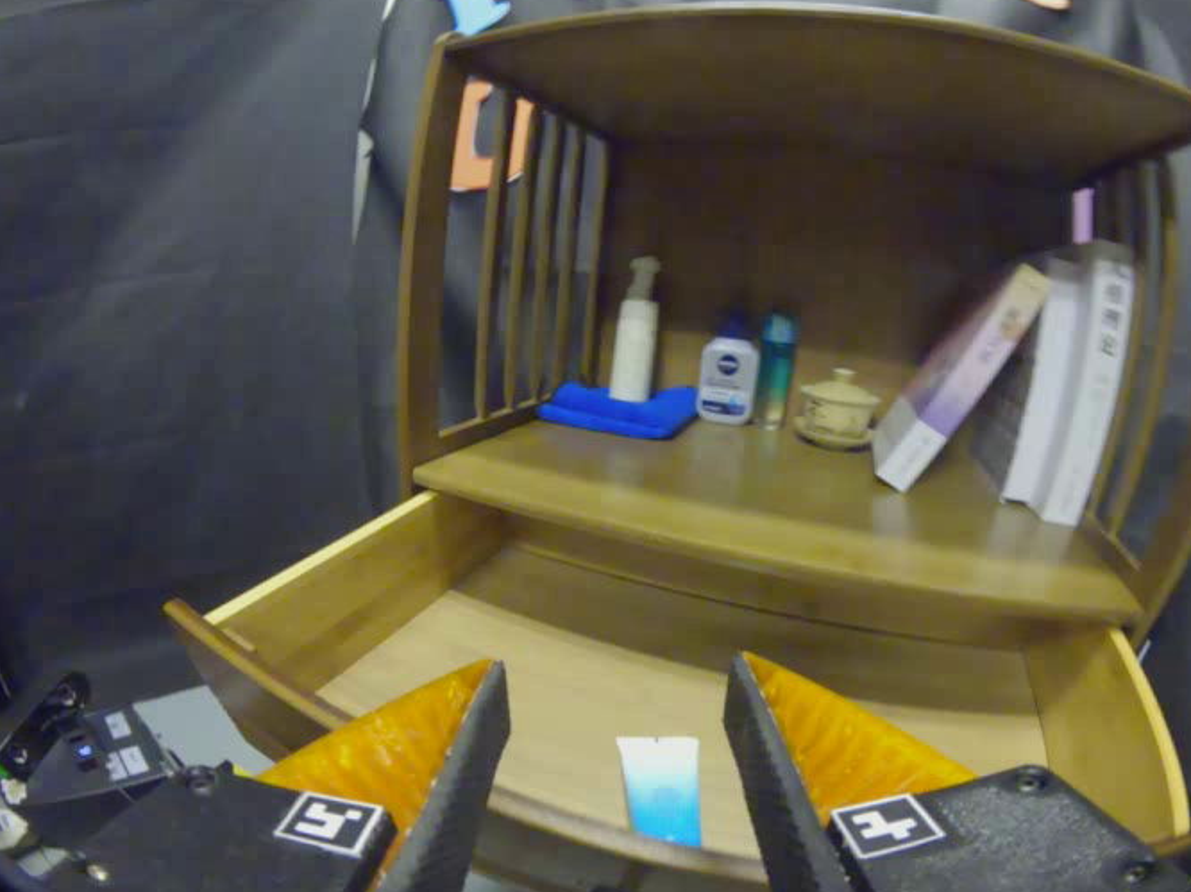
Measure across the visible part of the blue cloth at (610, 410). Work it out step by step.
True size ≈ 15.7 cm
Edges: (540, 408), (694, 413)
Apparent size = √((694 - 540)² + (413 - 408)²) = 154 px
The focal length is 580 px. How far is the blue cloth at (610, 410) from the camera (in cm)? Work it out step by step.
Distance = focal length · true size / apparent size = 580 · 15.7 / 154 = 59.1 cm
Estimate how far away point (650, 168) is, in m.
0.617
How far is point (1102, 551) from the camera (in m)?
0.309
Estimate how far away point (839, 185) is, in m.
0.544
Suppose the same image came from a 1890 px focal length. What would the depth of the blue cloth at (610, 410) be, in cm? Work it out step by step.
Distance = focal length · true size / apparent size = 1890 · 15.7 / 154 = 192.7 cm
